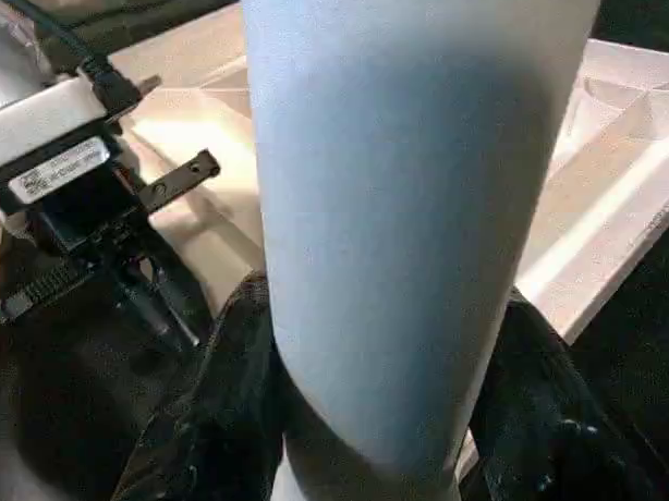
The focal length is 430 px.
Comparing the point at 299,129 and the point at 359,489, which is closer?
the point at 299,129

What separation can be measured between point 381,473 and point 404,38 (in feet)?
0.218

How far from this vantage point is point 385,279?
0.186 ft

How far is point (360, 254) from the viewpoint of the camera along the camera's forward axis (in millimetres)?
56

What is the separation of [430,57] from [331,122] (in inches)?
0.51

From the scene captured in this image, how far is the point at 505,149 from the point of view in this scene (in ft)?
0.163

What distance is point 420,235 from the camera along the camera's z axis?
5.4cm

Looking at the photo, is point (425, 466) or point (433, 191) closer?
point (433, 191)

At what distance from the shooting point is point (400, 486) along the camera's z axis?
74 mm

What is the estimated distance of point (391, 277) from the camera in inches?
2.23

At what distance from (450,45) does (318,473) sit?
0.234ft

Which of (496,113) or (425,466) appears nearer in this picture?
(496,113)

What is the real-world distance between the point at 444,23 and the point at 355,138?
1.5 cm

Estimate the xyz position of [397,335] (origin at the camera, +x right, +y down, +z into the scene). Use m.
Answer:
(0.009, 0.012, 0.061)

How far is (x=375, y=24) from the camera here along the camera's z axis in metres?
0.044

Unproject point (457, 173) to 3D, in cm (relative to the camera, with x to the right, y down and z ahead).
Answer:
(1.4, -0.9, 5.0)

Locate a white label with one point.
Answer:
[58,167]

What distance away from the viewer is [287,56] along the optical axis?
0.049 meters
